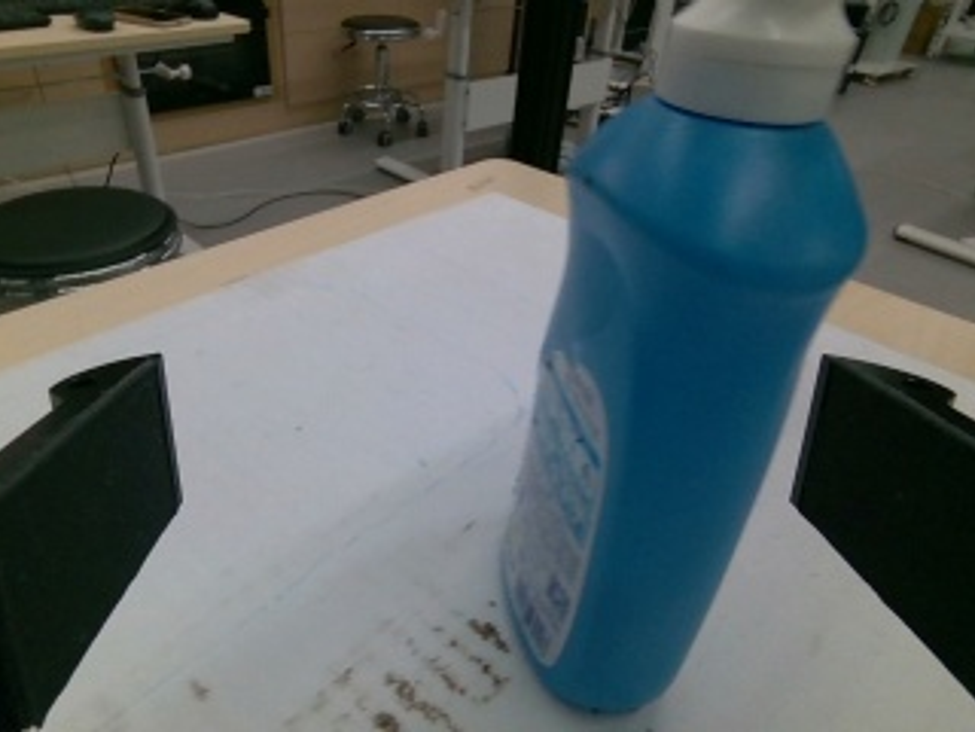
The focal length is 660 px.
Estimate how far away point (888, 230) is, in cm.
220.0
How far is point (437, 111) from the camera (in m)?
2.929
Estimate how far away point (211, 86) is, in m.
2.381
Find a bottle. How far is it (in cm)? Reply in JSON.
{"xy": [677, 379], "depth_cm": 13.4}
